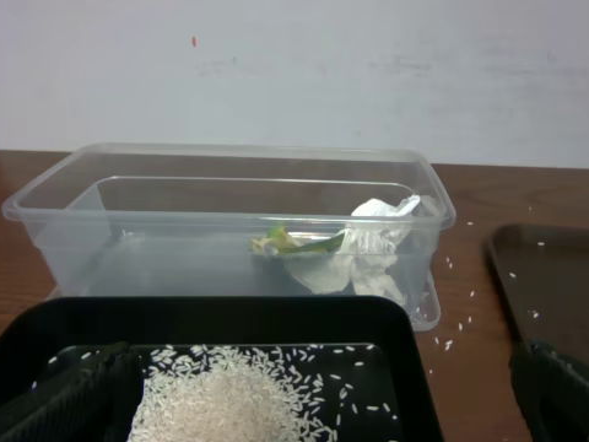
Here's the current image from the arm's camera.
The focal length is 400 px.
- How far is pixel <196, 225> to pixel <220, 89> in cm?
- It comes to 35 cm.
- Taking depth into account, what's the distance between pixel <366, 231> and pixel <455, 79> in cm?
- Around 36 cm, point to point.
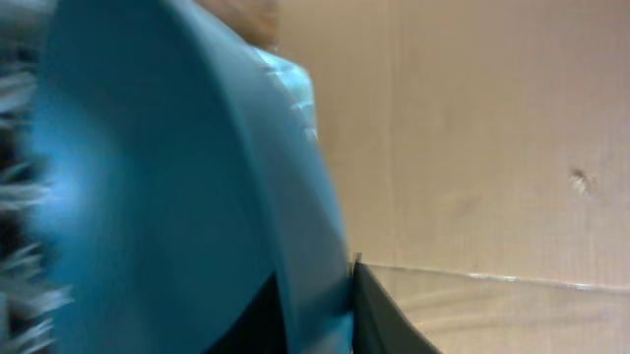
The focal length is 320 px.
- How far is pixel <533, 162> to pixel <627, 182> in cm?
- It comes to 8 cm.
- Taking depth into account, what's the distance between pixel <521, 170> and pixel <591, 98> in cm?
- Around 9 cm, point to point.
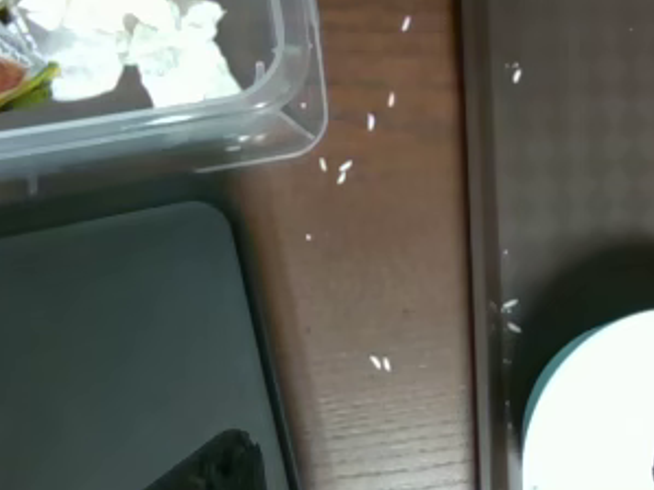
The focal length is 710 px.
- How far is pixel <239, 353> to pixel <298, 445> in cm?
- It comes to 5 cm.
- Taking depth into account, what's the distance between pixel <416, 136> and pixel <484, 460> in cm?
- Around 14 cm, point to point.
